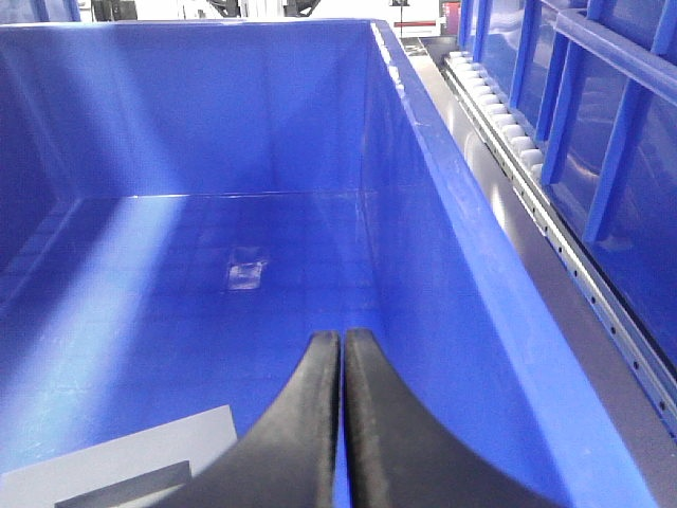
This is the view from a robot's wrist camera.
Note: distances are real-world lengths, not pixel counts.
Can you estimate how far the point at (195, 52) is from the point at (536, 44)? Around 39.3 cm
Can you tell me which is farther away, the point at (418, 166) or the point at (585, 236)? The point at (585, 236)
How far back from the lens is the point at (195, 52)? Around 45.9 cm
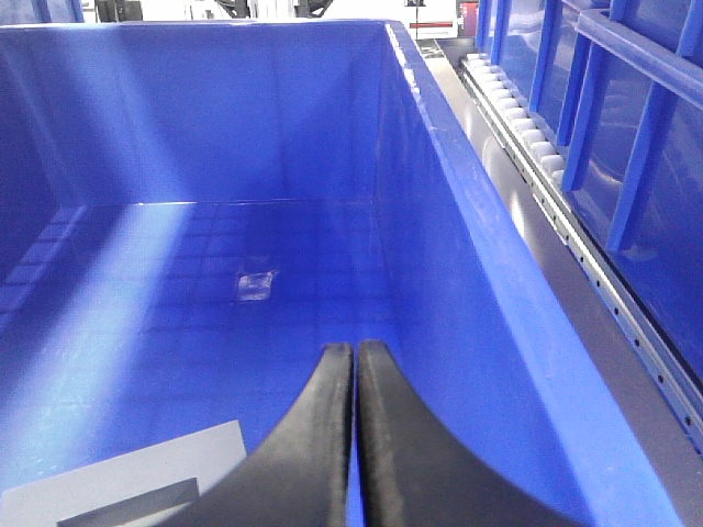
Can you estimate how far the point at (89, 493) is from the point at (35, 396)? Around 16.9 cm
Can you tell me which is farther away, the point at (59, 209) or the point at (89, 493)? The point at (59, 209)
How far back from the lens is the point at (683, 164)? Around 35.2 cm
